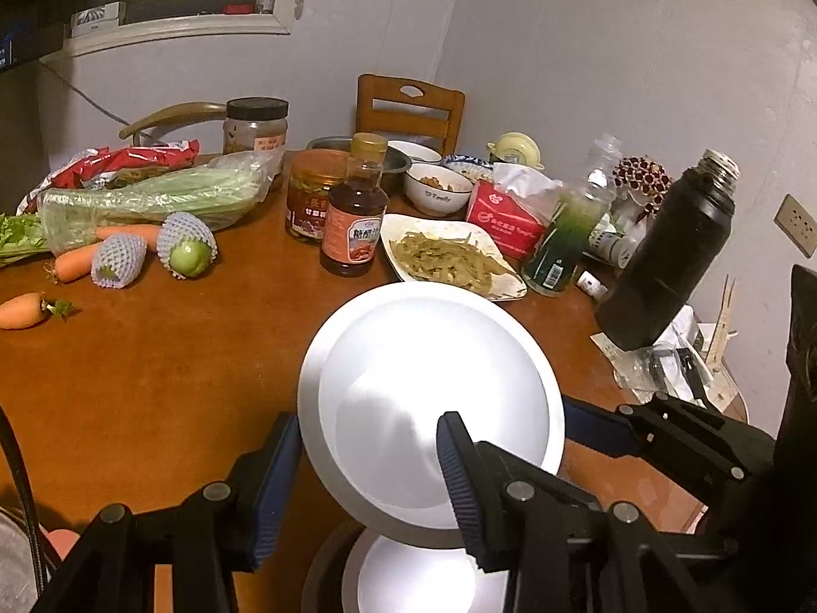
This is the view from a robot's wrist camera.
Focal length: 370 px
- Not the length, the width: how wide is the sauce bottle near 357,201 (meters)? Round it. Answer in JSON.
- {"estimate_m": 0.06}
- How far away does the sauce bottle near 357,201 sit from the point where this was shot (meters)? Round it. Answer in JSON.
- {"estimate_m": 0.34}
